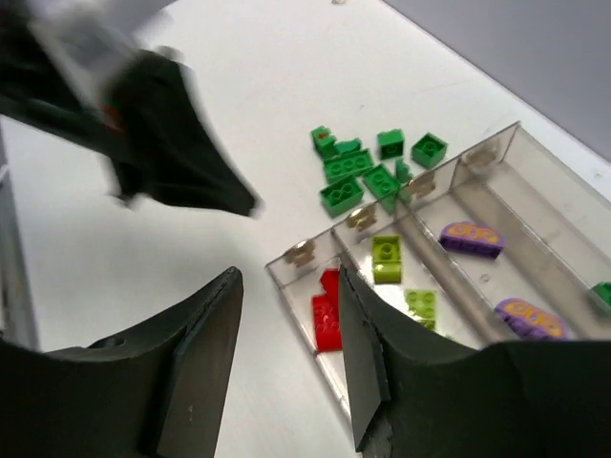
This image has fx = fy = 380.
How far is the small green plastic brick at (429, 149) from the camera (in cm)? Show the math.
Actual size: about 3.9 cm
Endpoints: (417, 162), (440, 139)
Size in pixels = sqrt((440 - 417)^2 + (162 - 139)^2) = 33 px
Distance from the camera = focal length * actual size / size in pixels = 380 * 3.9 / 33 = 44.9 cm
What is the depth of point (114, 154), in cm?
24.9
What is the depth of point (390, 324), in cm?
9.0
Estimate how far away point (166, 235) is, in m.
0.507
